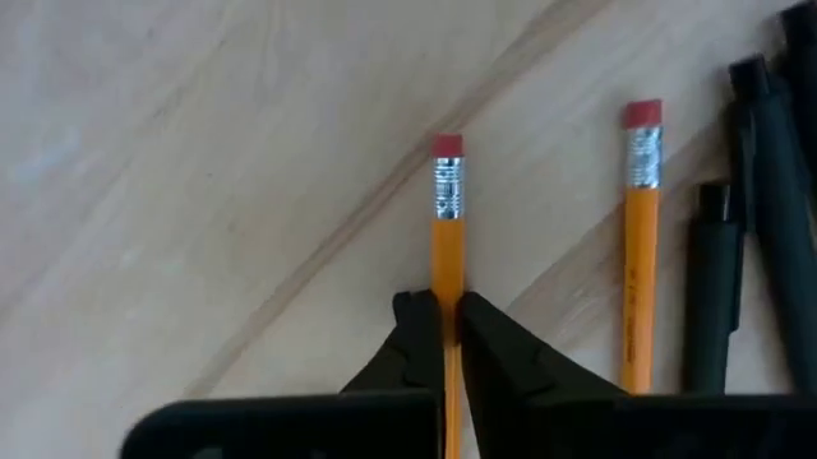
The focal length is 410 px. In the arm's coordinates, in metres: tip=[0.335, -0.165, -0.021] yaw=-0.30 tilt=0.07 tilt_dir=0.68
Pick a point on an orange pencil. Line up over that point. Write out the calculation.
Orange pencil: pixel (446, 242)
Where the gripper would land: (449, 305)
Offset right in the picture ≈ -0.003 m
Offset up in the picture ≈ 0.020 m
Picture right, in the arm's axes = (cos(yaw), sin(yaw)) = (cos(-0.30), sin(-0.30)) = (0.955, -0.296)
Picture up, in the arm's axes = (-sin(yaw), cos(yaw)) = (0.296, 0.955)
Move = offset right × picture right + offset up × picture up = -0.003 × (0.955, -0.296) + 0.020 × (0.296, 0.955) = (0.003, 0.020) m
Goal = tip + move = (0.335, -0.165) + (0.003, 0.020) = (0.338, -0.145) m
Distance to move = √(0.003² + 0.020²) = 0.02022 m
Lined up already (within 0.02 m)? 0.02022 ≥ 0.02, so no
